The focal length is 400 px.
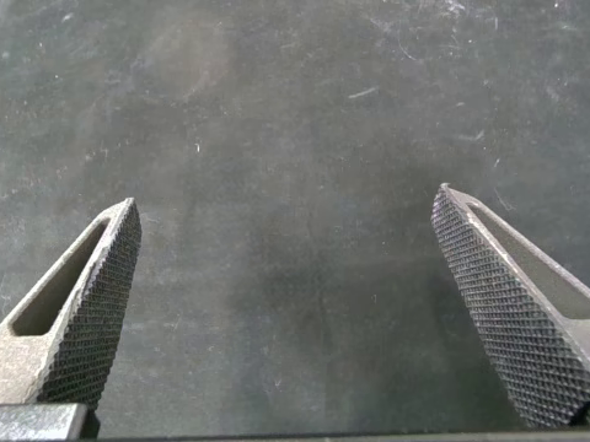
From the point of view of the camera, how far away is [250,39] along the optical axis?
287mm

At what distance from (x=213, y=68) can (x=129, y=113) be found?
0.067 metres

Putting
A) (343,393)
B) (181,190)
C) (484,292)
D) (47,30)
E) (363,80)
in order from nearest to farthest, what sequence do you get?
(484,292) < (343,393) < (181,190) < (363,80) < (47,30)

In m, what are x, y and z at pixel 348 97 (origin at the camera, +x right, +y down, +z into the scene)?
(0.032, -0.077, 0.250)

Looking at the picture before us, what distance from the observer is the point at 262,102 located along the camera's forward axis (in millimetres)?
257

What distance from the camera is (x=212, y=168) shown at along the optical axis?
236 millimetres

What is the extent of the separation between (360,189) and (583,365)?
156mm

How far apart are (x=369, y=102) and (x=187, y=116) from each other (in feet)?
0.385

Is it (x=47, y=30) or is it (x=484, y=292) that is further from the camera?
(x=47, y=30)

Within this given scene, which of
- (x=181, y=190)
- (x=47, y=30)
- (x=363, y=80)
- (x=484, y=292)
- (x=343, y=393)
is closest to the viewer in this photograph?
(x=484, y=292)

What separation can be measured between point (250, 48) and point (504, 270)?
9.73 inches

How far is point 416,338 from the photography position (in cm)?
18.8

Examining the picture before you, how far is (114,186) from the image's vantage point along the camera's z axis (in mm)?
238

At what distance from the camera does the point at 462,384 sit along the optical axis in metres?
0.179

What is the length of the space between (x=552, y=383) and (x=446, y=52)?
23.4 cm

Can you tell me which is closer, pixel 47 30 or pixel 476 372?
pixel 476 372

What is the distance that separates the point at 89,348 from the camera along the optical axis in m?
0.080

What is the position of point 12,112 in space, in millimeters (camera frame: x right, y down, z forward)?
(-212, -82, 276)

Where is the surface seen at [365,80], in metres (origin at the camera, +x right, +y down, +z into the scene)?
(0.044, -0.089, 0.255)

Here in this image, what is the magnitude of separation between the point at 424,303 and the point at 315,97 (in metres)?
0.140

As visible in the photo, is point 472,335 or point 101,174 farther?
point 101,174

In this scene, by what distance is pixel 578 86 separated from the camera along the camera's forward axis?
245 mm

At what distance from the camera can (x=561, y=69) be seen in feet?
0.823
